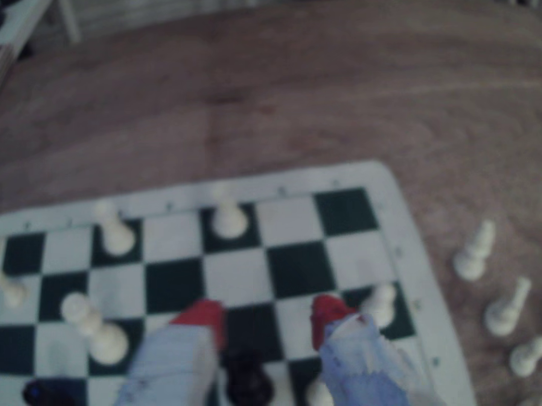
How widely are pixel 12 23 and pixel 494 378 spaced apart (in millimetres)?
722

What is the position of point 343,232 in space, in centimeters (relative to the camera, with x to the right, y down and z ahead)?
(4.4, 1.8, 28.4)

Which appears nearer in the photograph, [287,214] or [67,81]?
[287,214]

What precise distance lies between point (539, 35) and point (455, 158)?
341 millimetres

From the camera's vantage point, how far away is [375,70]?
40.4cm

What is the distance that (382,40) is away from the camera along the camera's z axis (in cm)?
44.1

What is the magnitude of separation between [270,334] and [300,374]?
0.094 feet

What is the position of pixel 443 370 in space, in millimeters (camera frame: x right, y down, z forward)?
(93, 91, 221)

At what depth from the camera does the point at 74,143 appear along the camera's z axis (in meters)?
0.350

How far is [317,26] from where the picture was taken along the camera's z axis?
0.458 metres

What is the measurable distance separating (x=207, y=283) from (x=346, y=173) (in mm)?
123

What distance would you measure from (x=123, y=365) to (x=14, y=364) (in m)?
0.075

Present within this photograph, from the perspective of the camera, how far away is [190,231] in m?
0.286

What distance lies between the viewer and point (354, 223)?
289 millimetres

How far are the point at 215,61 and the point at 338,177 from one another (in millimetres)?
185

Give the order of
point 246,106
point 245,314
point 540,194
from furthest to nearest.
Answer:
1. point 246,106
2. point 540,194
3. point 245,314

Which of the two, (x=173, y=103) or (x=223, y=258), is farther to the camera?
(x=173, y=103)

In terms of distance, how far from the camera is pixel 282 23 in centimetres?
46.5

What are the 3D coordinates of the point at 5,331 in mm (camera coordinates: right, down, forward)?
(-167, 80, 236)

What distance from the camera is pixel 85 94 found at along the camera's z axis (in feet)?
1.305

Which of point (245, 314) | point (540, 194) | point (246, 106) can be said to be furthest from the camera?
point (246, 106)

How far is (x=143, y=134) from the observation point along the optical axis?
35.3cm

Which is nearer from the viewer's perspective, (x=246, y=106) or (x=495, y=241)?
(x=495, y=241)
